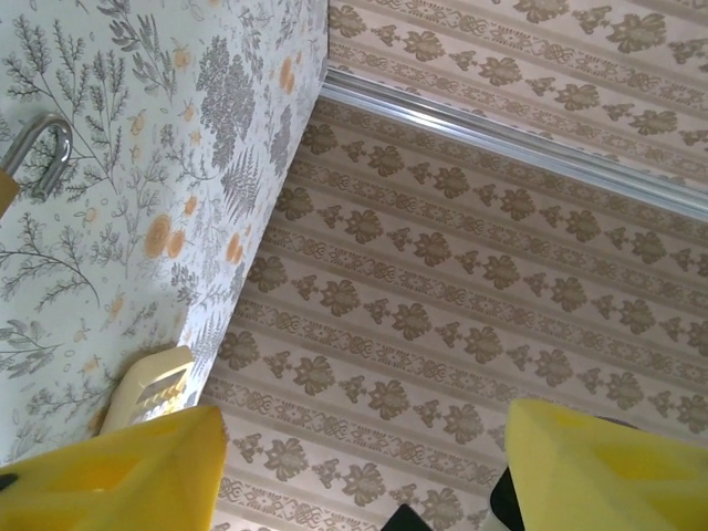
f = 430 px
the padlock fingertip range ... 20.6 centimeters
